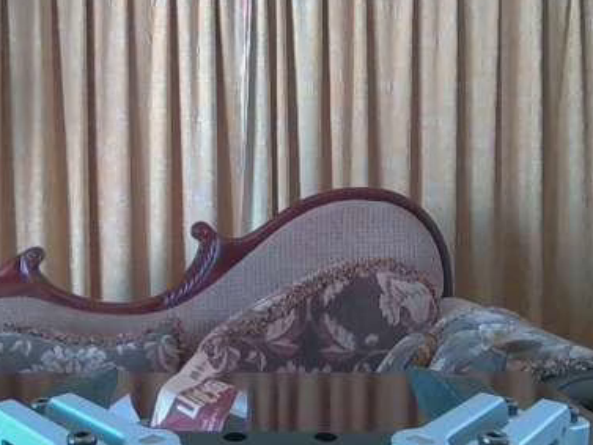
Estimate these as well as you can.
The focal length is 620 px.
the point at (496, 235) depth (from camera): 2.67 m
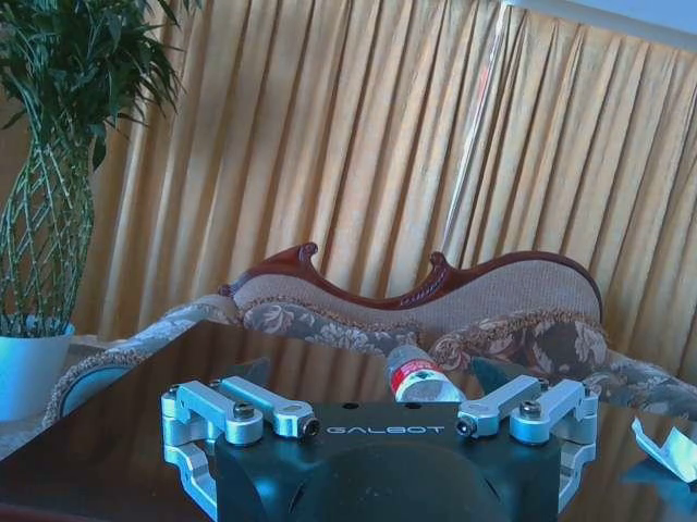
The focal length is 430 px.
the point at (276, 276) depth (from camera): 1.83 m
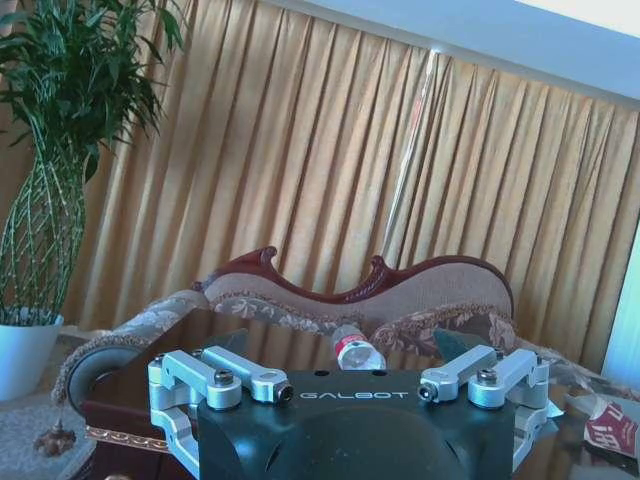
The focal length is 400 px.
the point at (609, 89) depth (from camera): 2.39 m
